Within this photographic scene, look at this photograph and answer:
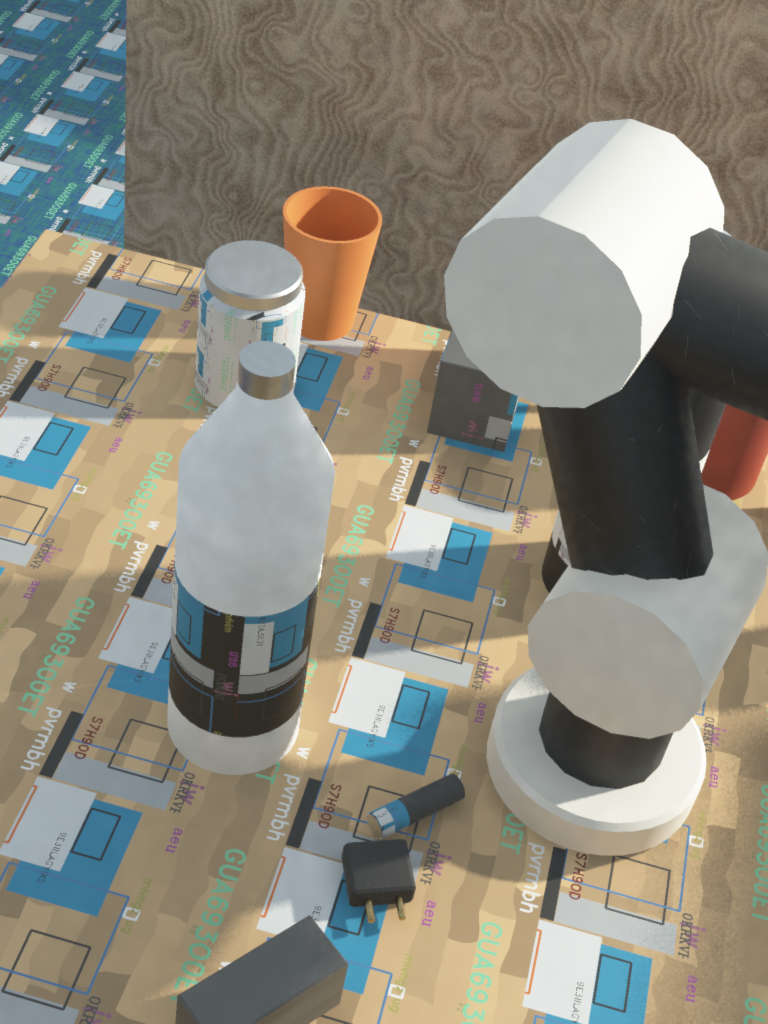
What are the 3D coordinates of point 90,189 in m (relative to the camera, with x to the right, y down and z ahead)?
(-0.568, -0.624, 2.963)

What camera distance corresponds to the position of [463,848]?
0.977 metres

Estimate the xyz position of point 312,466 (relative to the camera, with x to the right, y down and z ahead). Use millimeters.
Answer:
(-39, -25, 843)

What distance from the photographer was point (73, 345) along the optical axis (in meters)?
1.284

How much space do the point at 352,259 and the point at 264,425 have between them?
1.561ft

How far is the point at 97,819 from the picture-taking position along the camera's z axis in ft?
3.142

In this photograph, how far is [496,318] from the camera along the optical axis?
0.777m

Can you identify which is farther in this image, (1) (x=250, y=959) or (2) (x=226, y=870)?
(2) (x=226, y=870)

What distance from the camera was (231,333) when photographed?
3.891ft

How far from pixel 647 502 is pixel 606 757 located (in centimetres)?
20.3

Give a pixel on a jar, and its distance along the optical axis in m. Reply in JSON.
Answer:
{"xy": [245, 310], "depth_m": 1.174}

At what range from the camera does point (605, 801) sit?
974mm

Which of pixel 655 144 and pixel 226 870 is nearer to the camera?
pixel 655 144

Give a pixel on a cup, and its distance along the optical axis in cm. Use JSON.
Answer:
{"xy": [328, 259], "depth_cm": 125.8}

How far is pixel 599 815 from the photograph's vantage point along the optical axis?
966 millimetres

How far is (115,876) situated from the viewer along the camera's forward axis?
36.64 inches

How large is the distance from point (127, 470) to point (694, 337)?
1.773ft

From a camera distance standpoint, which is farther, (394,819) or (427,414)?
(427,414)

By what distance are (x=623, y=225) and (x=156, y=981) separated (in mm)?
500
